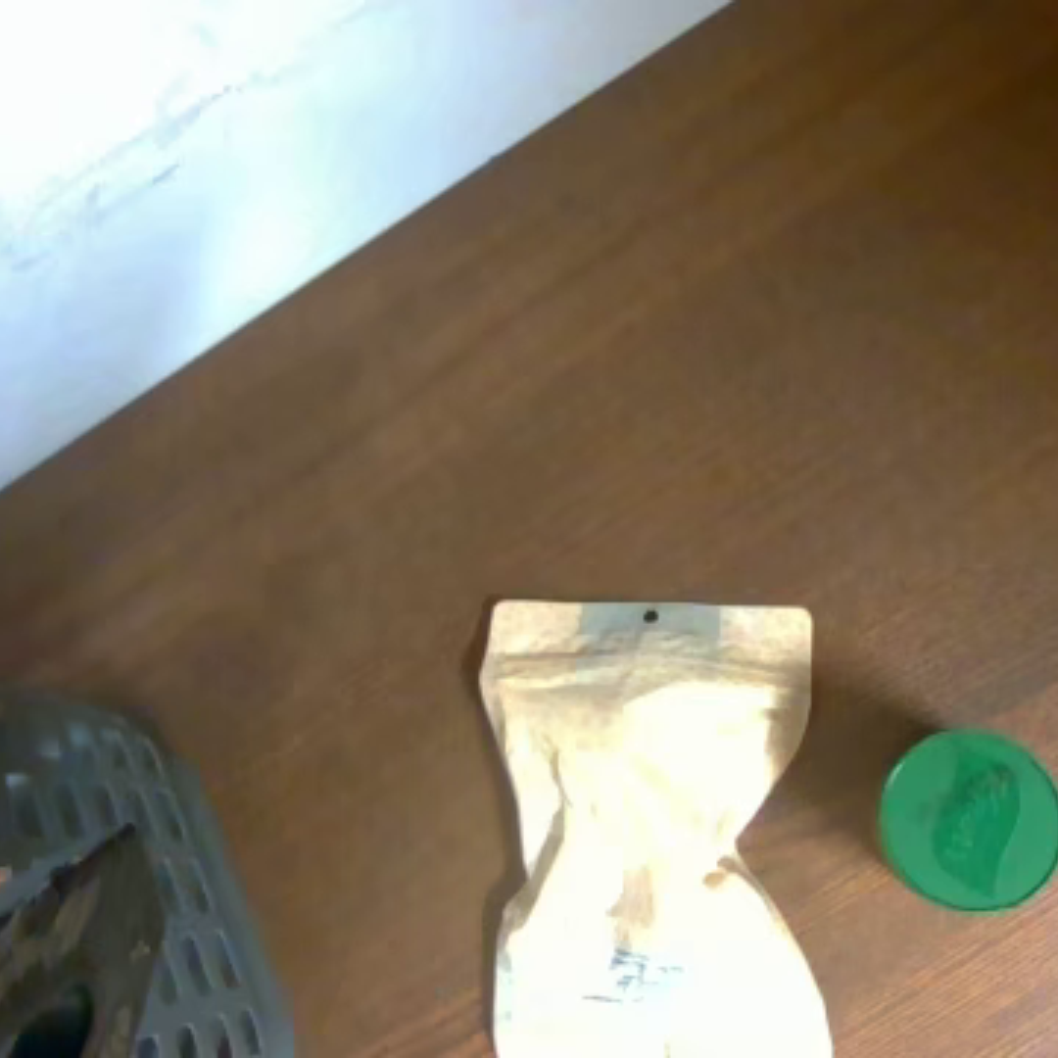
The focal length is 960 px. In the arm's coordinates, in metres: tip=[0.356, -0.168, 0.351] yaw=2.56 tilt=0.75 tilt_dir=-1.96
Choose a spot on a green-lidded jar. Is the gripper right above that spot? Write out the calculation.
Green-lidded jar: at (974, 824)
Going straight down, the gripper lands at: (801, 835)
Error right in the image ≈ 0.066 m
Error up in the image ≈ 0.005 m
Image right, in the arm's axes = (cos(yaw), sin(yaw)) = (cos(2.56), sin(2.56)) = (-0.836, 0.549)
Image up, in the arm's axes = (-sin(yaw), cos(yaw)) = (-0.549, -0.836)
Move = error right × image right + error up × image up = 0.066 × (-0.836, 0.549) + 0.005 × (-0.549, -0.836) = (-0.058, 0.032) m
Target = tip + move = (0.356, -0.168) + (-0.058, 0.032) = (0.298, -0.136) m
Length of the move = √((-0.058)² + 0.032²) = 0.066 m
Lined up (within 0.02 m)? 0.066 ≥ 0.02, so no
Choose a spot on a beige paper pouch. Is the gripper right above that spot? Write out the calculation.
Beige paper pouch: at (648, 695)
Going straight down, the gripper lands at: (801, 835)
Error right in the image ≈ -0.065 m
Error up in the image ≈ 0.060 m
Image right, in the arm's axes = (cos(yaw), sin(yaw)) = (cos(2.56), sin(2.56)) = (-0.836, 0.549)
Image up, in the arm's axes = (-sin(yaw), cos(yaw)) = (-0.549, -0.836)
Move = error right × image right + error up × image up = -0.065 × (-0.836, 0.549) + 0.060 × (-0.549, -0.836) = (0.021, -0.086) m
Target = tip + move = (0.356, -0.168) + (0.021, -0.086) = (0.377, -0.254) m
Length of the move = √(0.021² + (-0.086)²) = 0.089 m
Lined up (within 0.02 m)? 0.089 ≥ 0.02, so no
